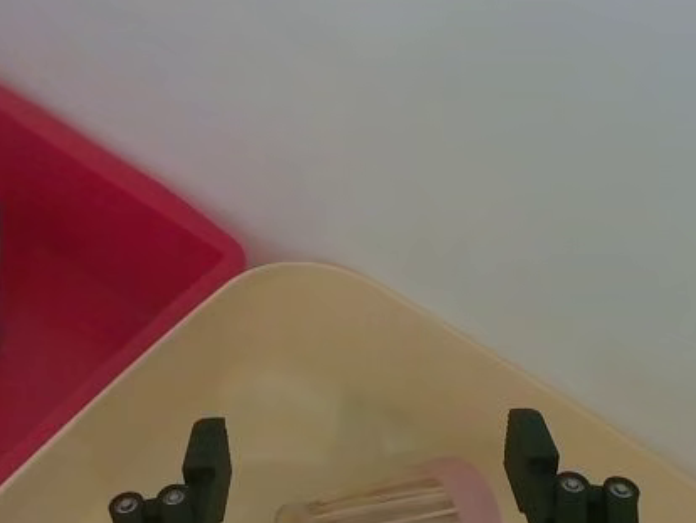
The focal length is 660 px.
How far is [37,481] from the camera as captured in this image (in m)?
0.185

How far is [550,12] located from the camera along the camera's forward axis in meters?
0.200

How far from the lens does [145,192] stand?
0.918ft

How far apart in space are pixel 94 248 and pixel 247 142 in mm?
88

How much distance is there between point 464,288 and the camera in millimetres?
265

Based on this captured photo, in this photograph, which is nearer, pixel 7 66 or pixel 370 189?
pixel 370 189

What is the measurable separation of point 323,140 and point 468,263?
0.075 m

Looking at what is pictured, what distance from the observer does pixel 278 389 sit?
30.5cm

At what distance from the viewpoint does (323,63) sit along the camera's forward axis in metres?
0.246

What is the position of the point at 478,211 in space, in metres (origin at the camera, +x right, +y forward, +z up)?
(0.048, 0.246, 0.018)

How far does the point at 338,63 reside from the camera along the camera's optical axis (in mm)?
243

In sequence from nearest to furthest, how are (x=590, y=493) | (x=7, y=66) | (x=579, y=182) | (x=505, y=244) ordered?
(x=590, y=493) → (x=579, y=182) → (x=505, y=244) → (x=7, y=66)

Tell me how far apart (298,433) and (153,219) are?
0.114 m

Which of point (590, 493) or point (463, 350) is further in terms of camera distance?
point (463, 350)

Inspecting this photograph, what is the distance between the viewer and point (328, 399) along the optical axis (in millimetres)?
305

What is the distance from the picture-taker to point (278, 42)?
9.90 inches

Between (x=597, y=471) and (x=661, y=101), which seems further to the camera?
(x=597, y=471)

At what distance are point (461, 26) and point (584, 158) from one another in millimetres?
58

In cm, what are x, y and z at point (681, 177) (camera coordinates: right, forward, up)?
(10.3, 20.5, 2.6)

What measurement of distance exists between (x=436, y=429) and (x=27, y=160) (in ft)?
0.710

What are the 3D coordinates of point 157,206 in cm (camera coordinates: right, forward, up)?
(-8.0, 27.7, 2.3)

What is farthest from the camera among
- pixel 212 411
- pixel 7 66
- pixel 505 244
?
pixel 7 66

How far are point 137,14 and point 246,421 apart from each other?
18.0cm
